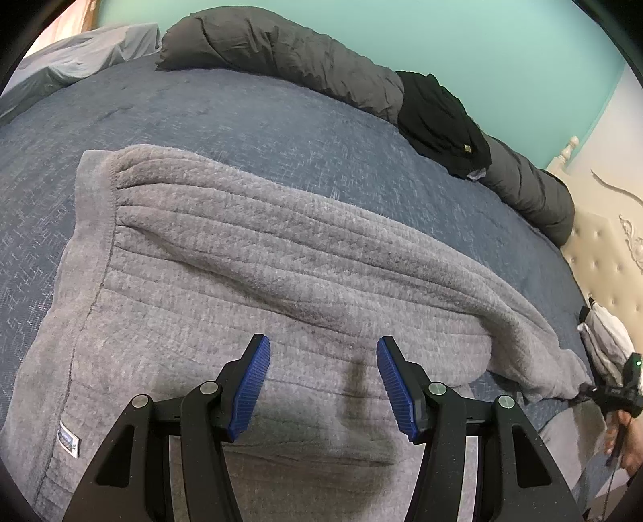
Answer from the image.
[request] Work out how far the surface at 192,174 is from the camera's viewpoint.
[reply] Approx. 122 mm.
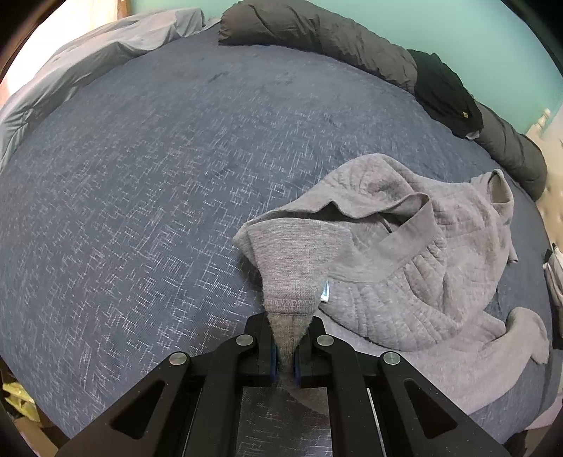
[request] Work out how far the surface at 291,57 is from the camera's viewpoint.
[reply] Approx. 501 mm.
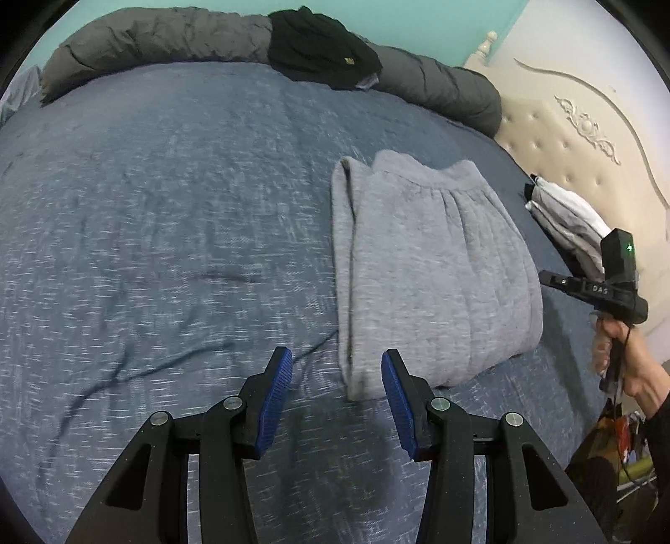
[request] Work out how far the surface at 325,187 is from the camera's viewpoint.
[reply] Approx. 297 mm.
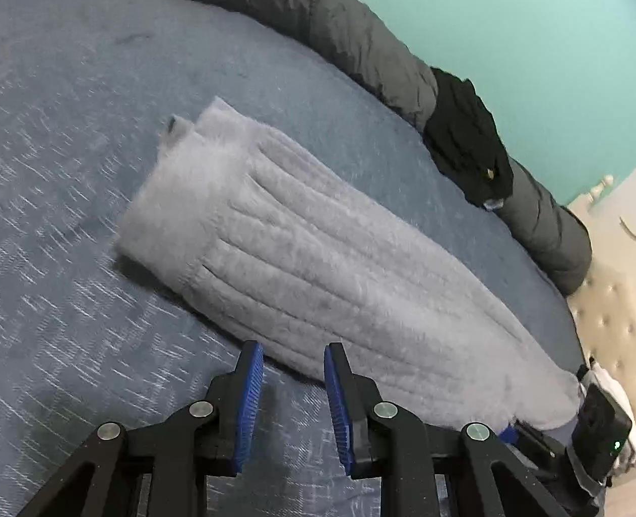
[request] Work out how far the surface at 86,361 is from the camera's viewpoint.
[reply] Approx. 105 mm.
